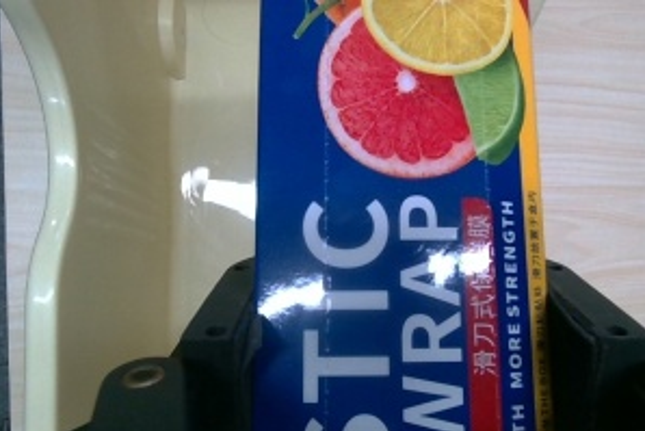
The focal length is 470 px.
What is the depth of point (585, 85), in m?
0.364
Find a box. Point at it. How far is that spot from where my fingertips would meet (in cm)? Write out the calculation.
Where the fingertips would meet: pixel (389, 287), depth ≈ 11.2 cm
Box: pixel (401, 393), depth ≈ 8.0 cm
Ahead = object depth - fingertip depth = 8.0 - 11.2 = -3.2 cm
Right of the fingertips ≈ -0.1 cm
Down from the fingertips ≈ 1.6 cm
Straight-line distance = √(ahead² + right² + down²) = √((-3.2)² + (-0.1)² + 1.6²) = 3.6 cm
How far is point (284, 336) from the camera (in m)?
0.081
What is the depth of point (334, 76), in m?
0.088
